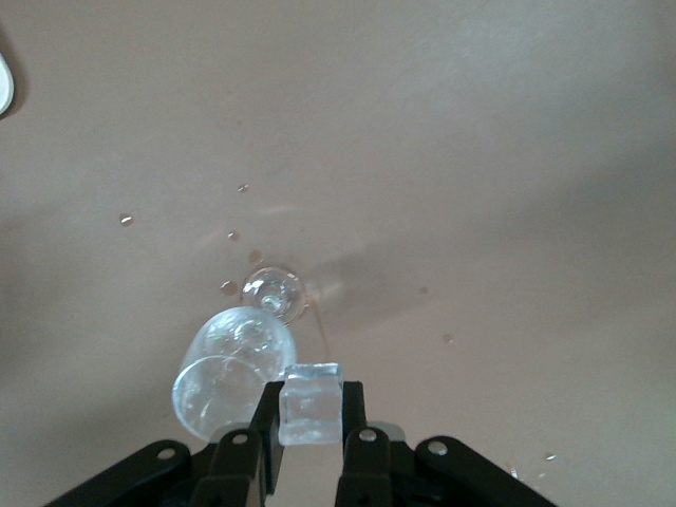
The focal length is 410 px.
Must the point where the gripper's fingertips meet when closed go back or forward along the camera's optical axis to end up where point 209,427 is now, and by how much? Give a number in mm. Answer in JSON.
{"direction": "forward", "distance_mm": 95}

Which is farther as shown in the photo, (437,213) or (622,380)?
(622,380)

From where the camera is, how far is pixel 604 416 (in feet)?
1.539

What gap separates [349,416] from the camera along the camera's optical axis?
130 millimetres

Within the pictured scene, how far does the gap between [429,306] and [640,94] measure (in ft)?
0.957

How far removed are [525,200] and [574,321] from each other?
0.148m

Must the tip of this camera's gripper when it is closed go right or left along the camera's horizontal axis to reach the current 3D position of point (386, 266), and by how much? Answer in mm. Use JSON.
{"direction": "right", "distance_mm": 59}

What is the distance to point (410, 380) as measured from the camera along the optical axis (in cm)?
46.3

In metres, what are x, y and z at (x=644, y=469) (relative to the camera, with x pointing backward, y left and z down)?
(-0.484, -0.363, 0.256)

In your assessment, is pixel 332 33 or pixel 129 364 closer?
pixel 332 33

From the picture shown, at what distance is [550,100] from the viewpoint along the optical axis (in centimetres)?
39.5

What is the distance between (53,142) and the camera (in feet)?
1.346

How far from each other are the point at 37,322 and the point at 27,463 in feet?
0.618

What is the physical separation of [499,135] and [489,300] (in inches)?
6.74

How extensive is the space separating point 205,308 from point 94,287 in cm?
12.4

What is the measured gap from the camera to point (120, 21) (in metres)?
0.385

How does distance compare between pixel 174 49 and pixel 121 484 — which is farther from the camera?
pixel 174 49

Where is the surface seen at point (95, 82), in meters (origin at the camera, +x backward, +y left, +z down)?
(-0.397, 0.240, -0.169)

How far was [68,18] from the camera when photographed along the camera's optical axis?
38.5 centimetres

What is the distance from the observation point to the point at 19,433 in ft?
1.599

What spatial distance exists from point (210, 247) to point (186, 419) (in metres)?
0.212

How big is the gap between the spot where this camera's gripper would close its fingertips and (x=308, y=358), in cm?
30.1

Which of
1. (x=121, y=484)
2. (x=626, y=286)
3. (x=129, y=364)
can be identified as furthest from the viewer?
(x=129, y=364)

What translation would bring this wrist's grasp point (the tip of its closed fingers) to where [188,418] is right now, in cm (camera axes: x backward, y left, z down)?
(-9.2, 8.5, 4.3)

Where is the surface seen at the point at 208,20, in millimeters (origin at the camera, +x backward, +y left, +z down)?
(-383, 125, -222)

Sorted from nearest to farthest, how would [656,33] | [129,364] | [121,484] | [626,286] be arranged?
[121,484], [656,33], [626,286], [129,364]

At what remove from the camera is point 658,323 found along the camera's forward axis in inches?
17.43
